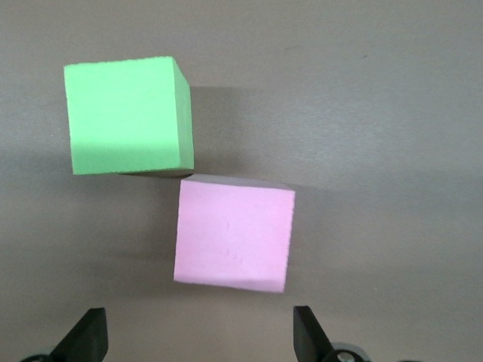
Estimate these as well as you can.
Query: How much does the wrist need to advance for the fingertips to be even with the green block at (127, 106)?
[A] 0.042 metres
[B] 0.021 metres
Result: B
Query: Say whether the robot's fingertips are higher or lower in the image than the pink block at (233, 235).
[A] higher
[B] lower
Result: B
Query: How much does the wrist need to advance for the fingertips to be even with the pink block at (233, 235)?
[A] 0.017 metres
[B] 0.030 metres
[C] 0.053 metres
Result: A
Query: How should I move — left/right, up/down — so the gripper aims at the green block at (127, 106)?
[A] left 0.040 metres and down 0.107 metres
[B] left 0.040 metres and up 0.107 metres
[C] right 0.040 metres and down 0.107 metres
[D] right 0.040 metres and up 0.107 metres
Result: B
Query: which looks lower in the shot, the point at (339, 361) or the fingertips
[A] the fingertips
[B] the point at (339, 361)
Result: B
